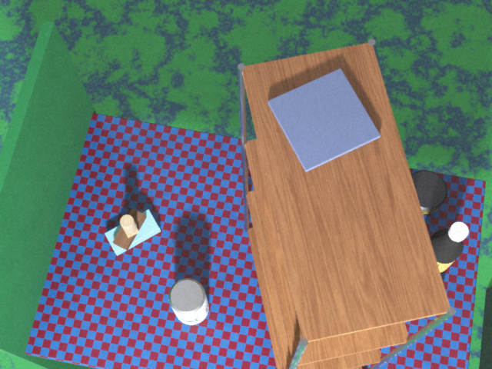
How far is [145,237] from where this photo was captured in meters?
1.517

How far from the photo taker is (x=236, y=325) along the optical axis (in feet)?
4.833

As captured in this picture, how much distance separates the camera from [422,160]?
100.97 inches

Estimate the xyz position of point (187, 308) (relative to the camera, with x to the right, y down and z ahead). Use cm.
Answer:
(-10.5, 22.1, 136.2)

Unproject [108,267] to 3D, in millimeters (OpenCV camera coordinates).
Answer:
(-273, 165, 1514)

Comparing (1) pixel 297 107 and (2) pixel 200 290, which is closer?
(1) pixel 297 107

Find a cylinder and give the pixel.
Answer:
[127, 224]

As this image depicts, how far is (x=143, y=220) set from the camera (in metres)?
1.508

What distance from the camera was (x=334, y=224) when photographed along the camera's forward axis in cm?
82.5

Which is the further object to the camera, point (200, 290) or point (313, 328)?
point (200, 290)

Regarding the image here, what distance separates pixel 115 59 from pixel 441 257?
5.469 ft

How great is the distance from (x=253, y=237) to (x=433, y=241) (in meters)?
0.357

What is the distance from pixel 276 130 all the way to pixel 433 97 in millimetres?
1897

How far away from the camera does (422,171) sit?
1.536 metres

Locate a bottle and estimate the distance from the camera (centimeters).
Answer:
(448, 244), 133.1 centimeters

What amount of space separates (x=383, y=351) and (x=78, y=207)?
668 millimetres

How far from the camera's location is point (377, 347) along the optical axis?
100.3 centimetres

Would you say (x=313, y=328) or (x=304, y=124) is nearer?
(x=313, y=328)

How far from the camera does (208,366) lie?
1.448 meters
